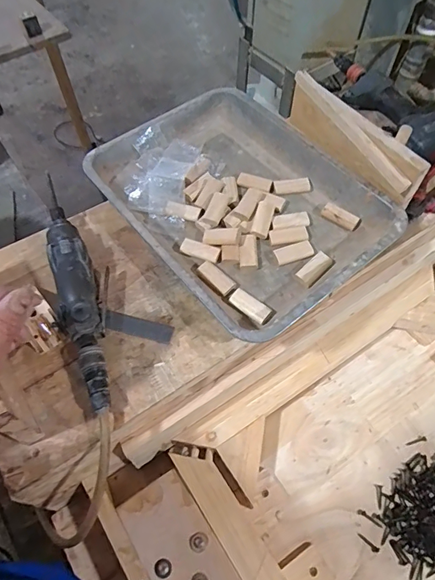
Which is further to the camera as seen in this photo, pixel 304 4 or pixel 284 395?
pixel 304 4

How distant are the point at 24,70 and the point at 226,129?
2.102 m

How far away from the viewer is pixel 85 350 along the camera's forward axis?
1.520 ft

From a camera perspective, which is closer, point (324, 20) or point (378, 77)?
point (378, 77)

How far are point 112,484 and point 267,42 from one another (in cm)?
101.5

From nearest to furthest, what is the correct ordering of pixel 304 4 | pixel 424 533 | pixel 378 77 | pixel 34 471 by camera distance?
pixel 34 471 < pixel 424 533 < pixel 378 77 < pixel 304 4

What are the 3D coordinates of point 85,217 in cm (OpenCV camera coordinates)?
(-19.0, -10.4, 59.8)

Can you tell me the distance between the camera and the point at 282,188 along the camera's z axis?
625mm

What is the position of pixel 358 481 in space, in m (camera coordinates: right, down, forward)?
(0.191, 0.258, 0.563)

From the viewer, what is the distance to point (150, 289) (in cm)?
54.3

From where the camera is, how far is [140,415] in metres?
0.461

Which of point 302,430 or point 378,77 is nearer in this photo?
point 302,430

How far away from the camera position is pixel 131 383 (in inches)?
18.67

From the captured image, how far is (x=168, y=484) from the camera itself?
0.520 meters

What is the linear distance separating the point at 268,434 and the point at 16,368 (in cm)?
34.4

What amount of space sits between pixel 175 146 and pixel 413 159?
347 mm

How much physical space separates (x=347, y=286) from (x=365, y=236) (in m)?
0.072

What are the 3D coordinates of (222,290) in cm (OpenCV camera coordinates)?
(0.6, 0.1, 53.4)

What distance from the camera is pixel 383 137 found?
53.9 centimetres

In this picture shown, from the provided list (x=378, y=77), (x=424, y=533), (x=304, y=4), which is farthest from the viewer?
(x=304, y=4)

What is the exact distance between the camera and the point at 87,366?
0.452 m

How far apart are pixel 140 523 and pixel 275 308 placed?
0.999ft

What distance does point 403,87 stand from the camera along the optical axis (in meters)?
1.051
